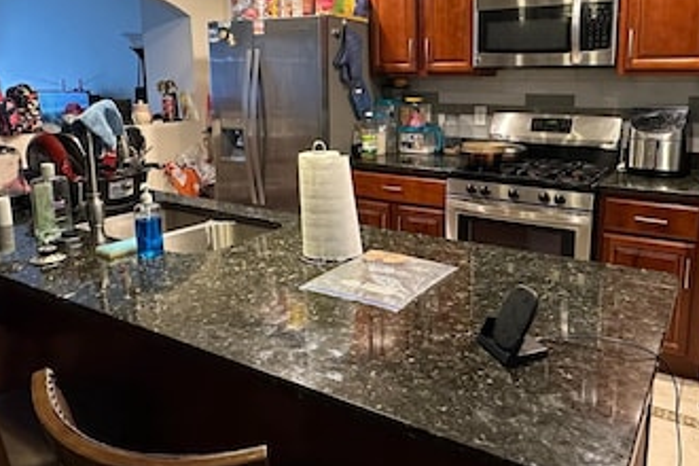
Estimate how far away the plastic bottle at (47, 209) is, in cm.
173.8
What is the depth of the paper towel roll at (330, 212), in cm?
151.9
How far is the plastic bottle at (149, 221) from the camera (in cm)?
158.5
